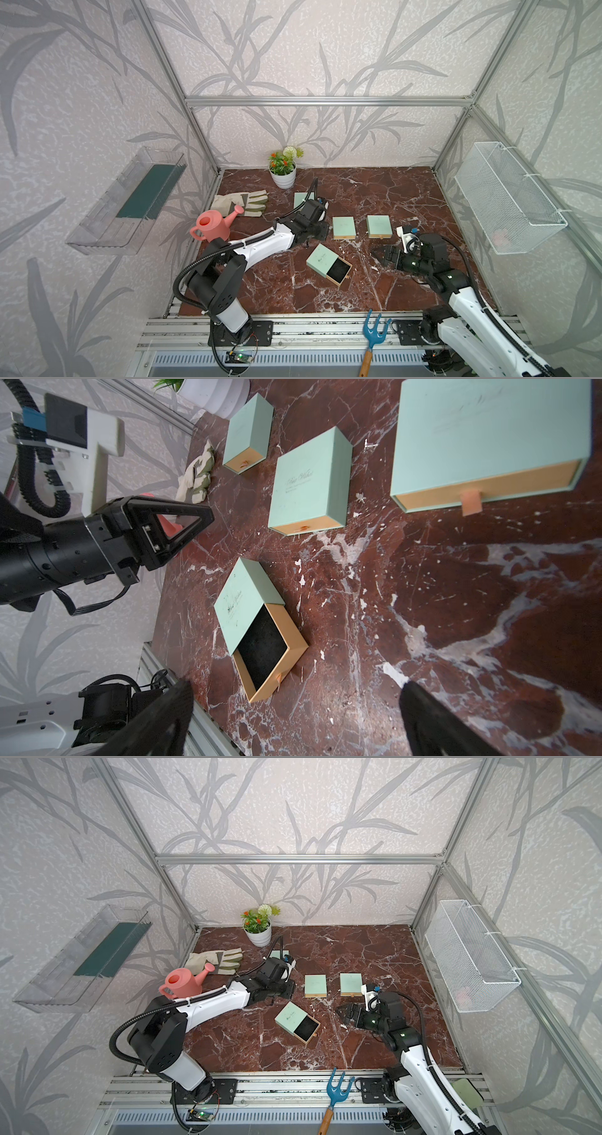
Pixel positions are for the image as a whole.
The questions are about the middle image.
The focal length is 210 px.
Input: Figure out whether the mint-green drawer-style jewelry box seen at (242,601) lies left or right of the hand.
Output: left
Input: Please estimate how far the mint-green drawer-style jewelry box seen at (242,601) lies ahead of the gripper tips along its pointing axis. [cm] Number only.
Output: 17.0
